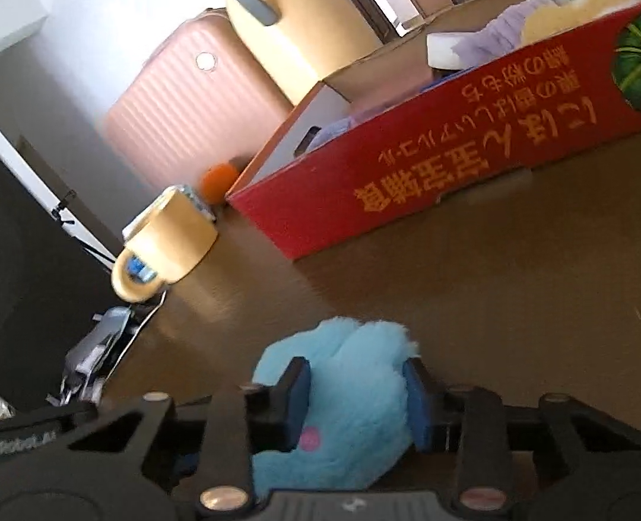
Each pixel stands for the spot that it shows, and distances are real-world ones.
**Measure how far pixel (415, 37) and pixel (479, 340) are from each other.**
13.5 in

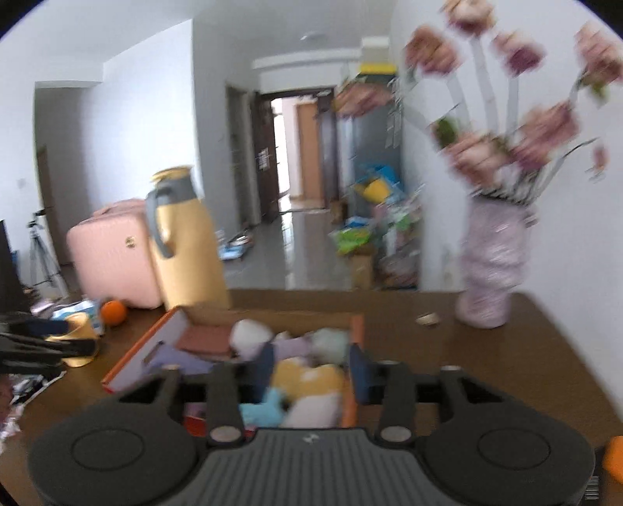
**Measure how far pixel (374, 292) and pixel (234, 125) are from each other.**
142.5 in

